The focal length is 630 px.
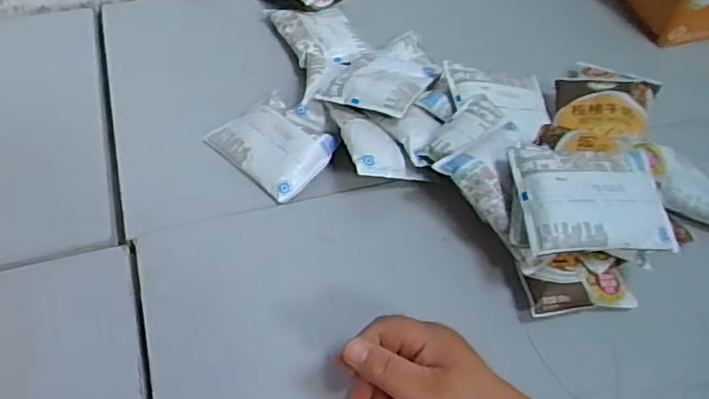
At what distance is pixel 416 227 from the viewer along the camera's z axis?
58.9cm

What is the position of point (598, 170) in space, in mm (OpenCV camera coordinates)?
(202, -24, 523)

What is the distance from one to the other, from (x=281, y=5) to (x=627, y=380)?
573mm

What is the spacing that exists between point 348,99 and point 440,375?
30.7 cm

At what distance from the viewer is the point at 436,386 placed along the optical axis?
1.320 ft

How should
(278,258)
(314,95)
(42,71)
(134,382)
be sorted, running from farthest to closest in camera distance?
(42,71) > (314,95) > (278,258) > (134,382)

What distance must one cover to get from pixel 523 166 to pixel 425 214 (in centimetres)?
10.7

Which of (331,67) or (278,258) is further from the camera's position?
(331,67)

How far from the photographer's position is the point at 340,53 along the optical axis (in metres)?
0.74

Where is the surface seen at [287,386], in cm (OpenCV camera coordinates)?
(-5.3, 14.9, 50.3)

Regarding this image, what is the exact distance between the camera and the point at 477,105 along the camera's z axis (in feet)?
2.05

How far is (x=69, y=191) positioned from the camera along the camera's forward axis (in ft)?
2.02

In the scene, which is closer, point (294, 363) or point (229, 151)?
point (294, 363)

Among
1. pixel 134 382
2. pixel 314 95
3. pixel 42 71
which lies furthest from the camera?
pixel 42 71

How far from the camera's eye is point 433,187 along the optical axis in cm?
59.9

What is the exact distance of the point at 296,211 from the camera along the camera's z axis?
0.59m

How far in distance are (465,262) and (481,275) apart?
1.9 centimetres

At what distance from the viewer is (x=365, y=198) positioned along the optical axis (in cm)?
58.8

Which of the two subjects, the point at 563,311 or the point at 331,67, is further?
the point at 331,67

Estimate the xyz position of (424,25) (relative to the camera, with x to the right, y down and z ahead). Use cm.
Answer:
(11.2, -27.8, 100.6)

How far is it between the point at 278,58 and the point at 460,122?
0.911ft

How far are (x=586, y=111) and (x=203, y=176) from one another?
39.6 cm

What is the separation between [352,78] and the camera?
631mm
